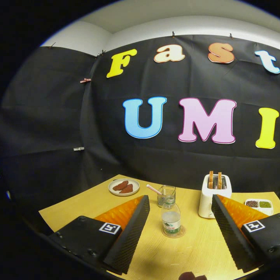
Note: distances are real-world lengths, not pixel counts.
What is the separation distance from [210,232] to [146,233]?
0.24m

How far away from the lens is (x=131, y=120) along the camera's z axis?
901 millimetres

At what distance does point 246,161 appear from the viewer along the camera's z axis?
53.7cm

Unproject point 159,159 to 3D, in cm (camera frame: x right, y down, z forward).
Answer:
(12.5, 14.4, 81.6)

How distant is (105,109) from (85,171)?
68.5cm

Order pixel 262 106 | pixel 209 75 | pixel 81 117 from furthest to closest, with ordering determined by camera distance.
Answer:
pixel 81 117 > pixel 209 75 > pixel 262 106

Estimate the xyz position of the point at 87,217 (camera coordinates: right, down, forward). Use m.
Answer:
(-0.052, 0.071, 0.082)

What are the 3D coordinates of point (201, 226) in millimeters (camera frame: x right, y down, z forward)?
(194, 376, 326)

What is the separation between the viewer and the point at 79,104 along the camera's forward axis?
110.6 centimetres

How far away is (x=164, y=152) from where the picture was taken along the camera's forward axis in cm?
79.2

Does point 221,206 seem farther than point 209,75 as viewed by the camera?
No

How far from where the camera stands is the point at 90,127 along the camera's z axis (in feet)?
3.77

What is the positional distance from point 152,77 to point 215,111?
50.7cm

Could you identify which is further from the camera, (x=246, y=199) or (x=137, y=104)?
(x=137, y=104)

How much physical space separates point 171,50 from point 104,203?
1.25m

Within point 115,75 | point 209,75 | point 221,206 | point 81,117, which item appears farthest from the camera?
point 81,117

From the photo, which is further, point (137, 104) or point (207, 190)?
point (137, 104)

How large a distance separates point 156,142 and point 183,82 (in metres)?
0.48

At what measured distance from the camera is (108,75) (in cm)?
103.0

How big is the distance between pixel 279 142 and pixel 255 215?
80.0 cm

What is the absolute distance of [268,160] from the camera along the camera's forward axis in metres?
0.46

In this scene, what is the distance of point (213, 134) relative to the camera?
24.78 inches

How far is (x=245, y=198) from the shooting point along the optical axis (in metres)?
0.43
